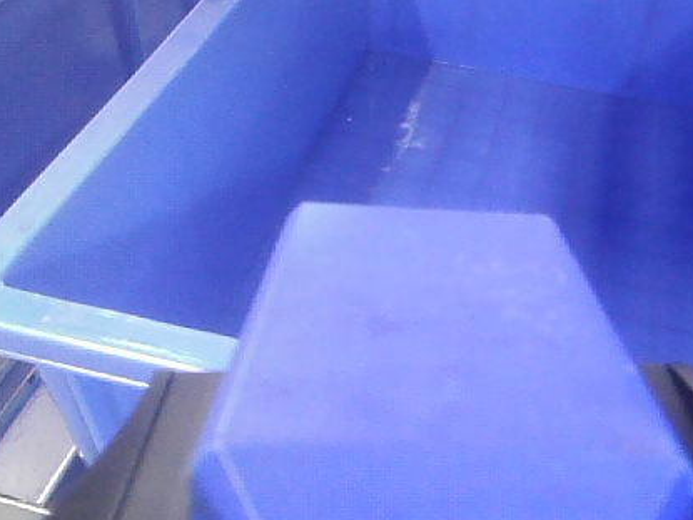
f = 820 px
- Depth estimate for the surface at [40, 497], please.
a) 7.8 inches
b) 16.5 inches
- b
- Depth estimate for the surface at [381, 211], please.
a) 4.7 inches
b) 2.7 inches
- a
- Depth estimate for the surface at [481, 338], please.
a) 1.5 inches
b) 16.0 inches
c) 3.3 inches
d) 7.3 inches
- c
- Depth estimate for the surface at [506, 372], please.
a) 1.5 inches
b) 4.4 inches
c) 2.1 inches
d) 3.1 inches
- d
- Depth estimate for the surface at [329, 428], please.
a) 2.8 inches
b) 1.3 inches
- a
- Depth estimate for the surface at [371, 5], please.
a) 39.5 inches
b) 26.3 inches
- b
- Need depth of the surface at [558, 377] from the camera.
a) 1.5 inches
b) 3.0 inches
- b
